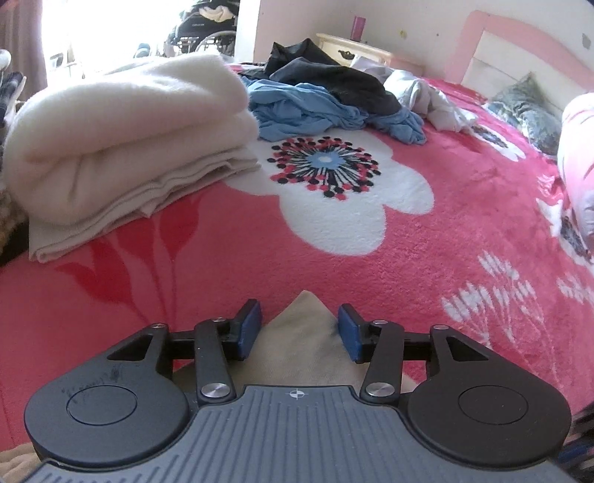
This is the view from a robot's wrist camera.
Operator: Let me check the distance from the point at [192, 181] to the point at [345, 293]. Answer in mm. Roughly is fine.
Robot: 150
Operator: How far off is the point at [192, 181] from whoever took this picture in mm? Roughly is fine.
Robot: 216
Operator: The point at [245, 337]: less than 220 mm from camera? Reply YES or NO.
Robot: YES.
